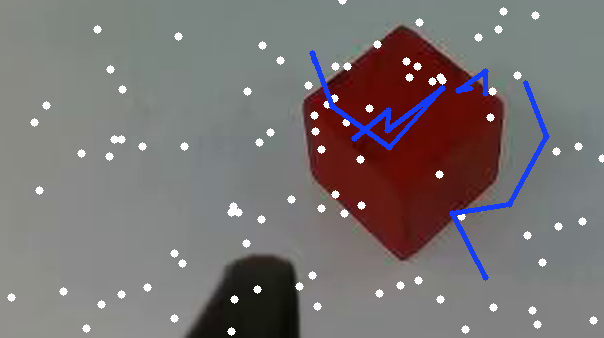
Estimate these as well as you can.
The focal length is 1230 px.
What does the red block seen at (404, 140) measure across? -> About 7 cm.
